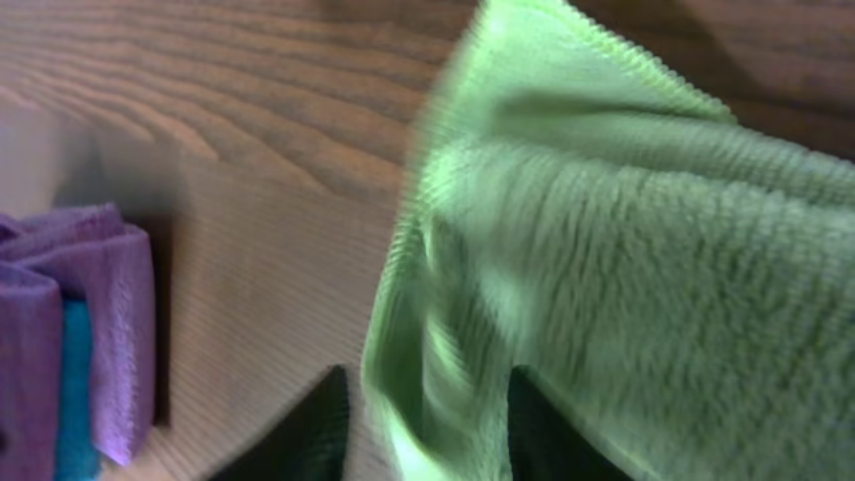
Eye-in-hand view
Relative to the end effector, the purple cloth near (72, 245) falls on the left.
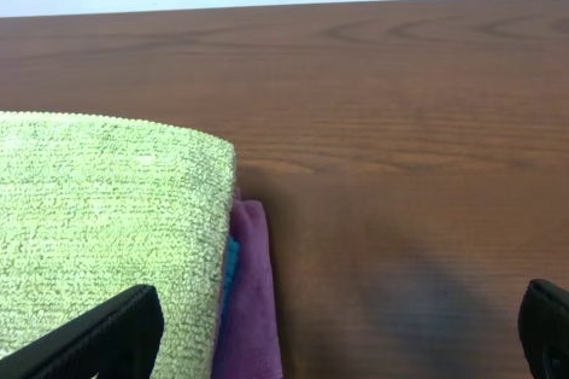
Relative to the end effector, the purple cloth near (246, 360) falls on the left.
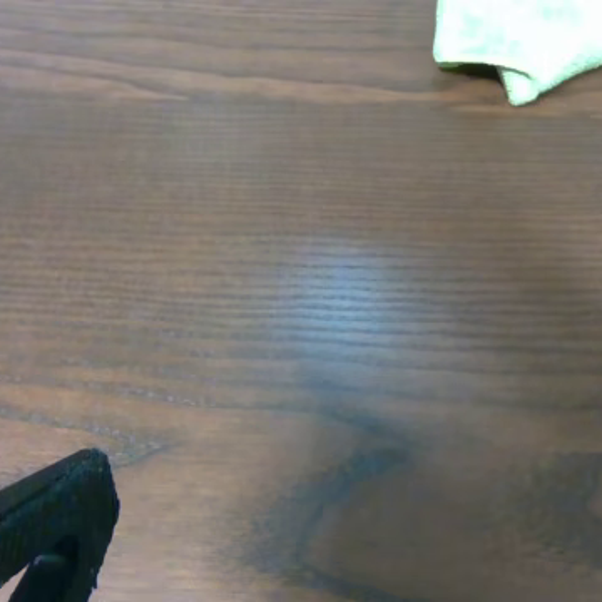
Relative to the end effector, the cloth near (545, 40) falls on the right.
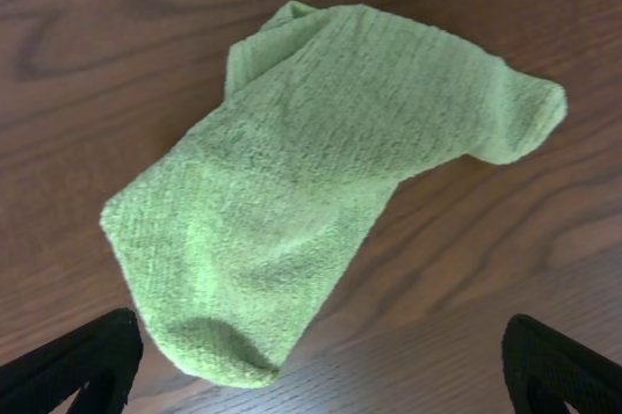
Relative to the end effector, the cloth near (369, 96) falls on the right.
